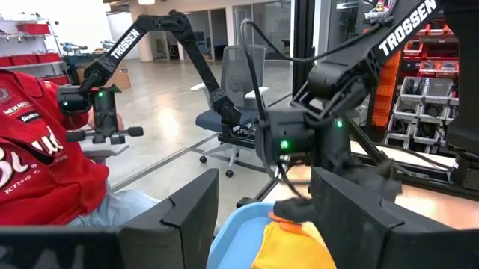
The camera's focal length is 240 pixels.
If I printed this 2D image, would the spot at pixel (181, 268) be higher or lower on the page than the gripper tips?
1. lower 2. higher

1

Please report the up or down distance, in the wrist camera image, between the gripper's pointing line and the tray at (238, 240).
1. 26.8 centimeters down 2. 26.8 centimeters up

1

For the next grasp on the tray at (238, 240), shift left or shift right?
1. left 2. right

1

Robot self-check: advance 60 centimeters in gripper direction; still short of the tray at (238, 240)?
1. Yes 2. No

2

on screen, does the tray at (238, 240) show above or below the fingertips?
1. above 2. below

2

